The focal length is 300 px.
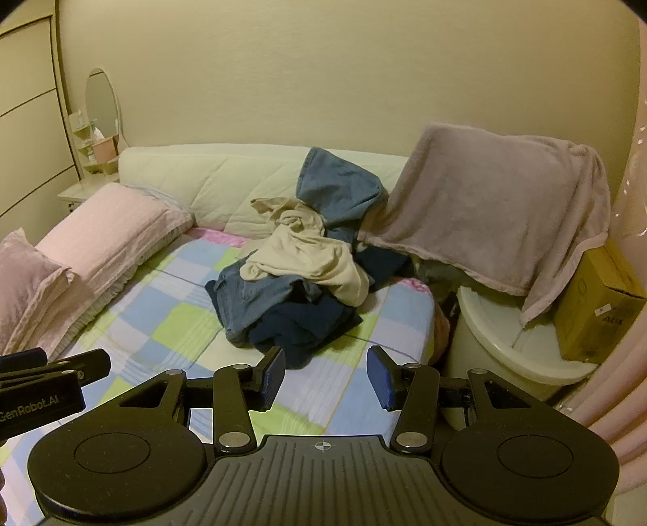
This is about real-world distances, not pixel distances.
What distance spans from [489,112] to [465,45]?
8.01 inches

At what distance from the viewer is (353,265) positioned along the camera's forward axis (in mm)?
647

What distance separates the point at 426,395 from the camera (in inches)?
3.03

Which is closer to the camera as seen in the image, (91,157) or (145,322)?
(145,322)

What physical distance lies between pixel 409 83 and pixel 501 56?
0.948 ft

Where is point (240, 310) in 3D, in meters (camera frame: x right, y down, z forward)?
(-0.165, 0.056, 0.630)

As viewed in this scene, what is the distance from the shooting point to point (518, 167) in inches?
19.82

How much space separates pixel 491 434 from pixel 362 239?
0.725 meters

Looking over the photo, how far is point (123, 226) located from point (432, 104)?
0.984 metres

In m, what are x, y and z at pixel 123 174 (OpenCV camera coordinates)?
(-0.895, -0.503, 1.123)

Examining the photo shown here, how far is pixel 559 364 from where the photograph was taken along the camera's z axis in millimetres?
521

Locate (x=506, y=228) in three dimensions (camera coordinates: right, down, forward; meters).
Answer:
(0.398, -0.118, 0.554)

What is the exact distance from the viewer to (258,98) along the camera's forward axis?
0.891 meters

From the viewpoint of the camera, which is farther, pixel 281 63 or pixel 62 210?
pixel 62 210

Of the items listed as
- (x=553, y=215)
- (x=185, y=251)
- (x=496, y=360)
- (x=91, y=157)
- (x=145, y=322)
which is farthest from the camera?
(x=91, y=157)

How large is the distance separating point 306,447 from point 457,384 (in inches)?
2.18

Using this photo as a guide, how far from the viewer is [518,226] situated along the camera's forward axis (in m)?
0.540

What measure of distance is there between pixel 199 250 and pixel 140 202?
0.880 feet

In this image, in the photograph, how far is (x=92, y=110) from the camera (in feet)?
3.944

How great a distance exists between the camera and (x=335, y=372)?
591 millimetres

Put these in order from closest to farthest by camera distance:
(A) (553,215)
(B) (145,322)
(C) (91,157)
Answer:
(A) (553,215) → (B) (145,322) → (C) (91,157)

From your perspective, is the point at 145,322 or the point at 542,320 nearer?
the point at 542,320

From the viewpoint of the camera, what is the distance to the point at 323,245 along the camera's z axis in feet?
2.249
